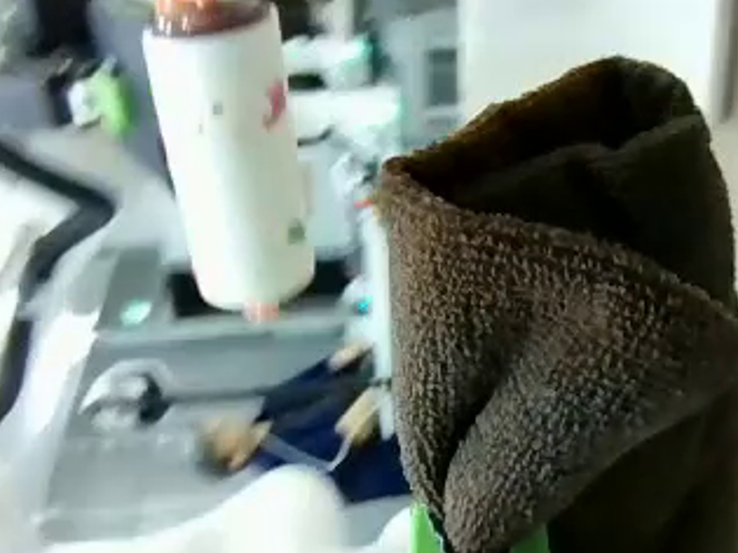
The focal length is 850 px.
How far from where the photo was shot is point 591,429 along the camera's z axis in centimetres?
12.1

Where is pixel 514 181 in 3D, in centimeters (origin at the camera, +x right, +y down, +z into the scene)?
(2.2, -1.4, 12.7)

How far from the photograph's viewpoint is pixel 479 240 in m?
0.124

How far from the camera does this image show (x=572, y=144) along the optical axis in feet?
0.428

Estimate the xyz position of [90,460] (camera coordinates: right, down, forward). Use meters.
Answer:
(-1.555, 1.001, 4.508)

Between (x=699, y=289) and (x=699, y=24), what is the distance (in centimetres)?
21.2

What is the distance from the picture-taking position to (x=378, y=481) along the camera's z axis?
2.664m

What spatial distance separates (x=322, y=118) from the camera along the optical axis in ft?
7.374

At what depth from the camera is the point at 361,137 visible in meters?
2.261

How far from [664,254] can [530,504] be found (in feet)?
0.141

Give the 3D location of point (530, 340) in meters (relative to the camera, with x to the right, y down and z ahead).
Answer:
(0.024, 0.009, 0.124)

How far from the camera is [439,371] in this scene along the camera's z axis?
0.433 feet

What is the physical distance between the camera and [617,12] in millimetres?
323

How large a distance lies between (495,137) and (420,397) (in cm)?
4.3

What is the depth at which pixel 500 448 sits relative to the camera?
0.126 meters

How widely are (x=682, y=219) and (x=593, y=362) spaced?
0.085ft
